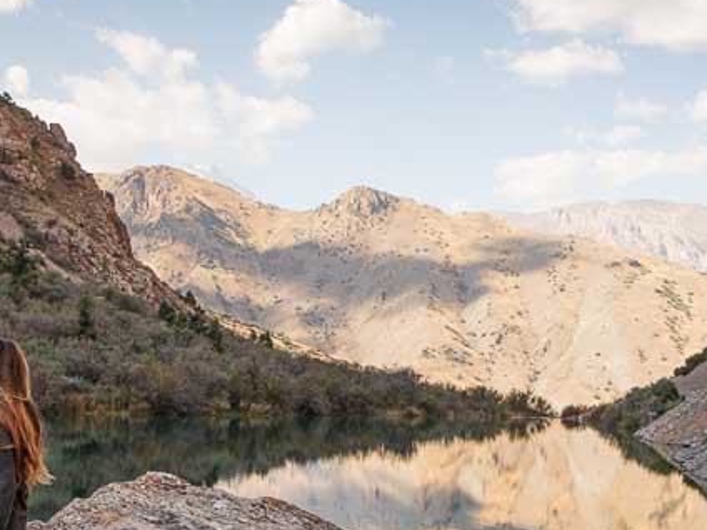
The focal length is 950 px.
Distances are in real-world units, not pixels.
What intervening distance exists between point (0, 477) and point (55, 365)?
34.3 m

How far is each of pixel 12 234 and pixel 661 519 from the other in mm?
47136

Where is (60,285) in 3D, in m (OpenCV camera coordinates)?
(-15.40, 1.17, 49.74)

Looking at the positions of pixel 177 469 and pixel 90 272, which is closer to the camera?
pixel 177 469

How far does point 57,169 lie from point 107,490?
67.4 meters

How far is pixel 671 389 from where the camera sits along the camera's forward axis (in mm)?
49530

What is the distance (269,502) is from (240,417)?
36.7 metres

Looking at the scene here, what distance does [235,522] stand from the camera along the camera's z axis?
8.31 meters

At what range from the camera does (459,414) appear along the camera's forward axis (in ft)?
223

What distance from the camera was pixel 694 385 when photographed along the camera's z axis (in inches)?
1847

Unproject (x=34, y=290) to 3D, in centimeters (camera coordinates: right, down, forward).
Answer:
(-1567, 133, 4638)

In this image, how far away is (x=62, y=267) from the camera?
193 ft

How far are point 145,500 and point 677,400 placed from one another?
42.5 metres

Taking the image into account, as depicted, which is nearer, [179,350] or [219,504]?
[219,504]

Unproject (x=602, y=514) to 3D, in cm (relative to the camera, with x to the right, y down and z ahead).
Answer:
(614, 618, 2307)

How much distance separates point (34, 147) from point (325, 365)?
92.2 feet

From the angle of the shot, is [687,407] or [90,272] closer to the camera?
[687,407]

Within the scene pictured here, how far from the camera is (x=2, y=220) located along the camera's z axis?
59.0 metres

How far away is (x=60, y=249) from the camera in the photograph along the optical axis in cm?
6106

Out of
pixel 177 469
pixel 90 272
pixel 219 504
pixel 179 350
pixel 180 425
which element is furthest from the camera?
pixel 90 272

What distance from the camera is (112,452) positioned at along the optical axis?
26891mm

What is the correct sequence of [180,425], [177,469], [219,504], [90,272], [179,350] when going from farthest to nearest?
[90,272] > [179,350] > [180,425] > [177,469] > [219,504]

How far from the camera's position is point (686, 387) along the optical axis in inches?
1908
